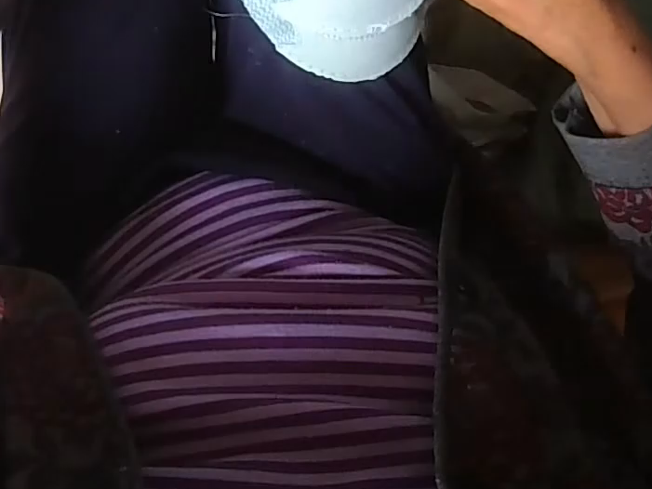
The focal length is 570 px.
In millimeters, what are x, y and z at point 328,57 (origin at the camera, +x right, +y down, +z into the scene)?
(2, -101, 299)

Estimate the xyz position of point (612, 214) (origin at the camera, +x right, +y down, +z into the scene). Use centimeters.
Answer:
(15.4, -1.2, 28.0)

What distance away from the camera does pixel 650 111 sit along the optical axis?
20.7cm

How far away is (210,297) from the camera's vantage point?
255 millimetres

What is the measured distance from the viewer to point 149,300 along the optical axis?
25.5 centimetres

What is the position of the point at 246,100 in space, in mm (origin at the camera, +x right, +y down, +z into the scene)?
(-48, -88, 341)

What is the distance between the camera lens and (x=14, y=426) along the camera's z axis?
18.5 centimetres

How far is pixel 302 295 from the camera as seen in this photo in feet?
0.852

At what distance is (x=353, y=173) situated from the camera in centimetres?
34.1

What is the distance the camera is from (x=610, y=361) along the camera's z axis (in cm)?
25.0

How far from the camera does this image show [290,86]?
322mm

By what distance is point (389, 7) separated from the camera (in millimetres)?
263
